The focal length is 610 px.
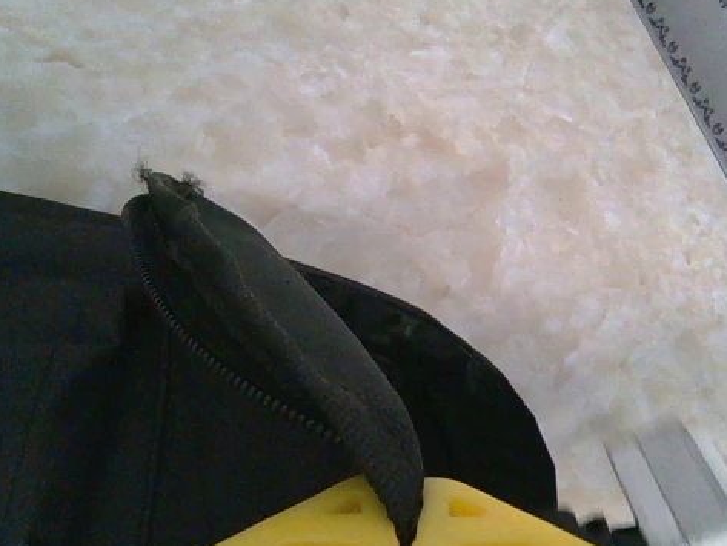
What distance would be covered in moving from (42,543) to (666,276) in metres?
0.51

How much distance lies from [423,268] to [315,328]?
35.7 centimetres

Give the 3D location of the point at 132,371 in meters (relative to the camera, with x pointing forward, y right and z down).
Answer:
(0.316, -0.118, 0.051)

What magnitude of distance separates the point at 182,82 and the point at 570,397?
1.224 ft

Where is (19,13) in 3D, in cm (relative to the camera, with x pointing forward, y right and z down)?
(42.5, -23.2, -17.5)

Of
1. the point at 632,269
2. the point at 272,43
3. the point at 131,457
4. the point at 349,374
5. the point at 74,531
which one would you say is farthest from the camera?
the point at 632,269

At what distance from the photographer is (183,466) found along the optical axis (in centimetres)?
30.4

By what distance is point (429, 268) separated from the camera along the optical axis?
18.00 inches

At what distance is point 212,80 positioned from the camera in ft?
1.49

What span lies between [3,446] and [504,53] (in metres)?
0.51

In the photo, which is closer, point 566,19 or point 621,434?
point 621,434

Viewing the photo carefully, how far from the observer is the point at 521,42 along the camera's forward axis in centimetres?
58.7

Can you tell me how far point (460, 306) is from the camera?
0.45 meters

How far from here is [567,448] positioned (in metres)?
0.44

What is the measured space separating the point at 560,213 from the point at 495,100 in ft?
0.39

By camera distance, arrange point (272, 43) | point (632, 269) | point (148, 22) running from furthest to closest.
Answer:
point (632, 269), point (272, 43), point (148, 22)

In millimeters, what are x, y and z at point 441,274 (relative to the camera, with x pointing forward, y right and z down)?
(459, 60, 1)

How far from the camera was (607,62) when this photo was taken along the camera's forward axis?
622 millimetres

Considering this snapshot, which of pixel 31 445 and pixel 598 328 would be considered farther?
pixel 598 328

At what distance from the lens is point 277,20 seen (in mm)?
496

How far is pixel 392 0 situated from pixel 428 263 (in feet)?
0.84

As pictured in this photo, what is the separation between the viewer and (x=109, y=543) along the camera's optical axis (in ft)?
0.92

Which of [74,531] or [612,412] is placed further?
[612,412]
